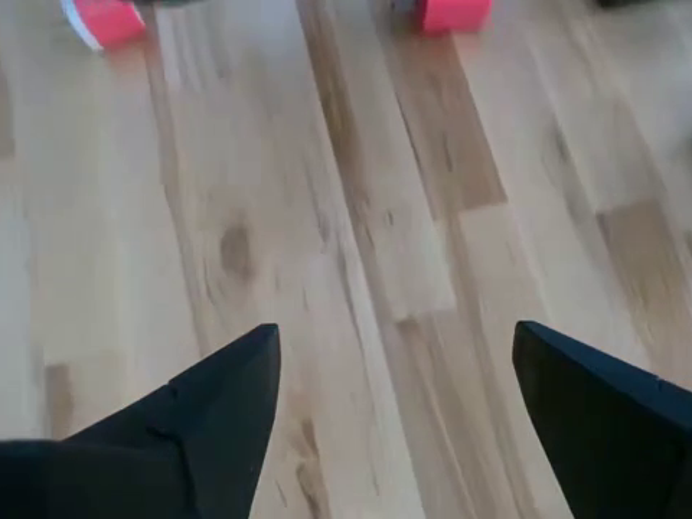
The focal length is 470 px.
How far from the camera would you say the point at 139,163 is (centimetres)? 27.6 cm, roughly.
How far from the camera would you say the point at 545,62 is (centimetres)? 27.9 cm, roughly.
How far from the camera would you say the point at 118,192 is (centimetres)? 27.2 cm, roughly.
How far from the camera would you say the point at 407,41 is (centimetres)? 28.7 cm, roughly.
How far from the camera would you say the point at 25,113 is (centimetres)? 28.8 cm, roughly.
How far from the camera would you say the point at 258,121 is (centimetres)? 27.9 cm, roughly.
